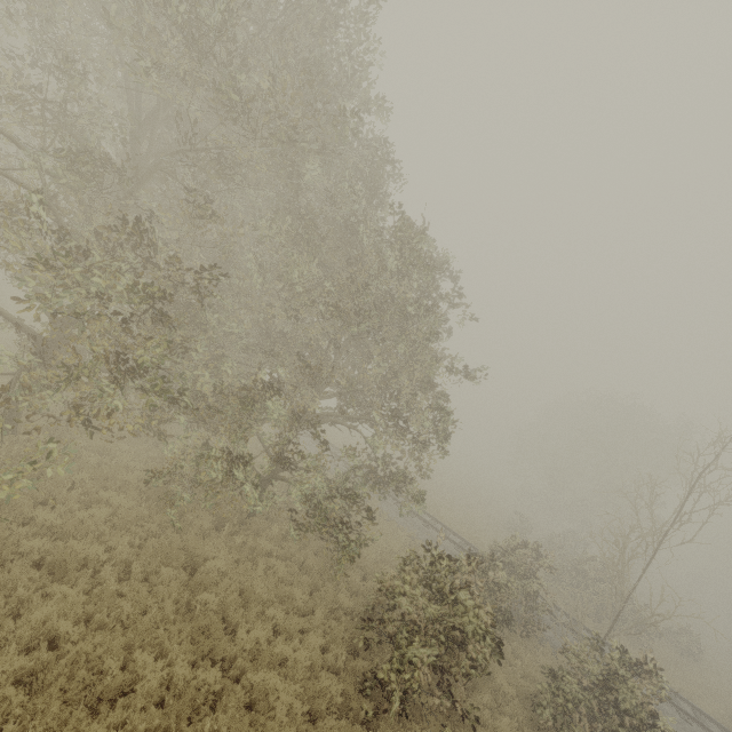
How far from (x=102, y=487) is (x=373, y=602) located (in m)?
8.58

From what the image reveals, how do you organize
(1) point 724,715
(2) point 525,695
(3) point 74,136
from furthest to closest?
(1) point 724,715 > (2) point 525,695 > (3) point 74,136

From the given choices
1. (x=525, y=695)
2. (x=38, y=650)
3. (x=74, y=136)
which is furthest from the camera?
(x=525, y=695)

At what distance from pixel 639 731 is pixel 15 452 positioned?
17.9 m

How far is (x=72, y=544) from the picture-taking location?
7.98 meters

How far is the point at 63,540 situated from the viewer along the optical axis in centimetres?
861

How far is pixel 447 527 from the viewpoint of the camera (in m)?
21.7

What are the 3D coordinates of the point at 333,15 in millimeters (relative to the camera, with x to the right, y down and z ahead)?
(-738, -7932, 8281)

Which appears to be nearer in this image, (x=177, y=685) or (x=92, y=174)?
(x=177, y=685)

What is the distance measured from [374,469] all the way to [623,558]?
970cm

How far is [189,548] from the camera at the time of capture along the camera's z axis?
9867 mm

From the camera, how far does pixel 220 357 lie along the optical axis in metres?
11.8

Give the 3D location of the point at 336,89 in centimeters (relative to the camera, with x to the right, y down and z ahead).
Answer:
(-75, -708, 938)

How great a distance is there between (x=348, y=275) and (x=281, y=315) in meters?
2.17

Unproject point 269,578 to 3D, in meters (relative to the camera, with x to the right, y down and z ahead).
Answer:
(-2.77, 6.07, 10.48)

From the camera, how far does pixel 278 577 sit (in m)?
11.0

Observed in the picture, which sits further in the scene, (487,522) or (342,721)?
(487,522)

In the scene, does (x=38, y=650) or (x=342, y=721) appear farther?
(x=342, y=721)

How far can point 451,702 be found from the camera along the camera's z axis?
9.12m

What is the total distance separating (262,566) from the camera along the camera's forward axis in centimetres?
1037

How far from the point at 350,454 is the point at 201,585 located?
4.85 meters

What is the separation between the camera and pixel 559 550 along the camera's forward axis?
27938 millimetres
